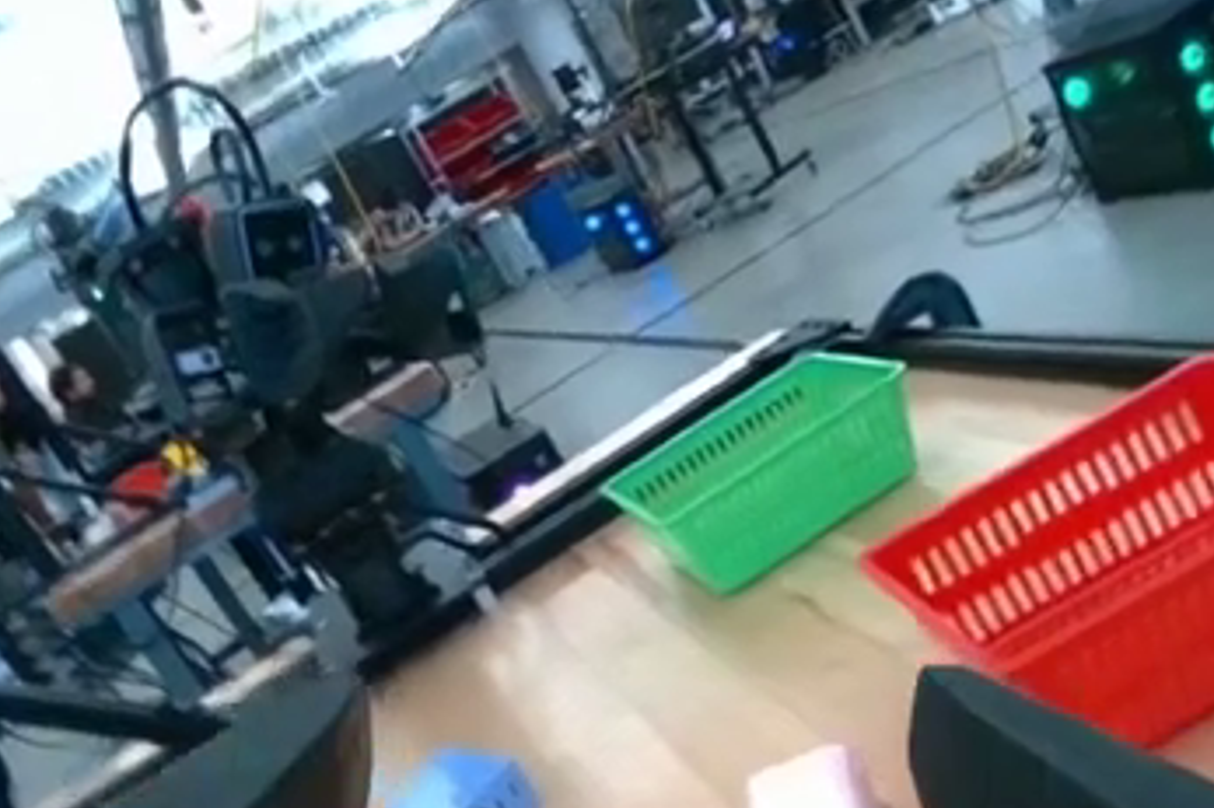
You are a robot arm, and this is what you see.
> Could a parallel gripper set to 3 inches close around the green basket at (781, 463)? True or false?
False
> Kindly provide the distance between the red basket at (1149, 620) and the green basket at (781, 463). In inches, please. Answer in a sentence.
I'd say 11 inches.
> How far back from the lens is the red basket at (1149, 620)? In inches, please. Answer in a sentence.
I'd say 13 inches.
